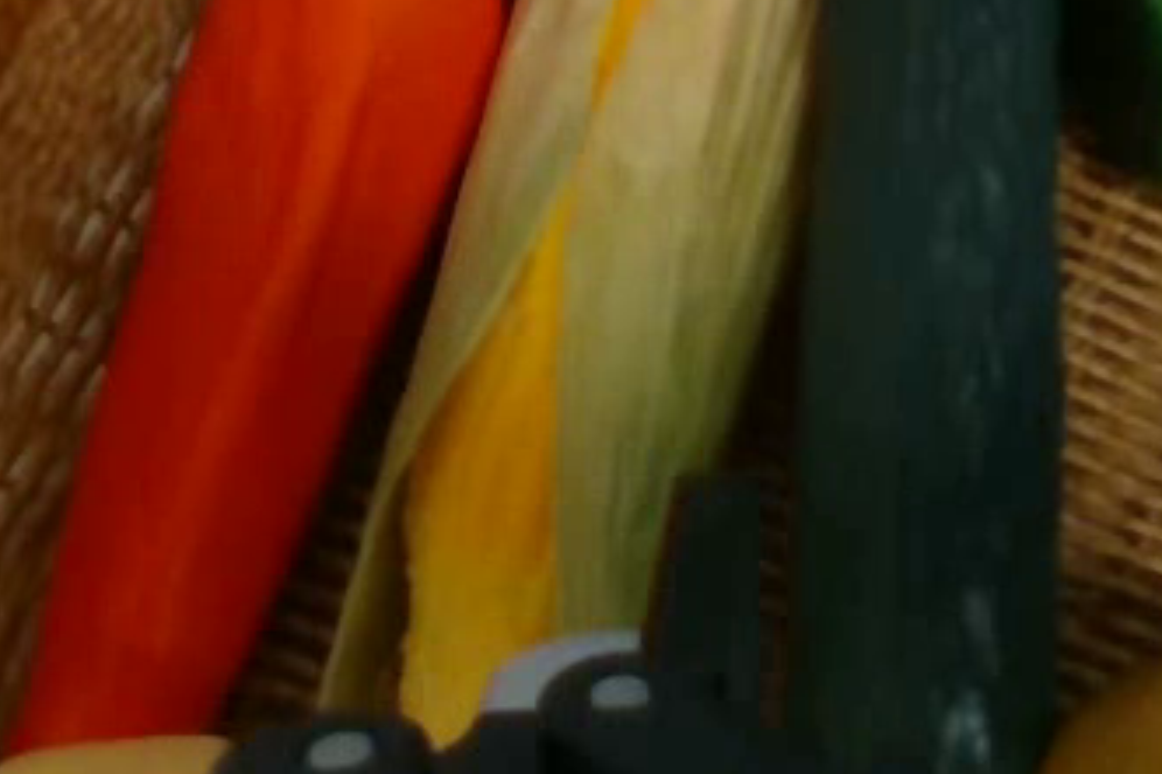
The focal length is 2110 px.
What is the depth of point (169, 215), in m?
0.317
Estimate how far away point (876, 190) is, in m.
0.298
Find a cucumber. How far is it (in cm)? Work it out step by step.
Position in the image: (922, 663)
Opposite edges: (816, 118), (1058, 125)
Size in pixels = √((1058 − 816)² + (125 − 118)²) = 242 px
Actual size ≈ 3.5 cm
Distance from the camera = focal length × actual size / size in pixels = 2110 × 3.5 / 242 = 30.5 cm
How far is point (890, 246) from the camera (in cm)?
29.5
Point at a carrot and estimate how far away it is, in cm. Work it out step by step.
Position in the image: (348, 50)
Opposite edges: (132, 292), (364, 370)
Size in pixels = √((364 − 132)² + (370 − 292)²) = 245 px
Actual size ≈ 3.5 cm
Distance from the camera = focal length × actual size / size in pixels = 2110 × 3.5 / 245 = 30.1 cm
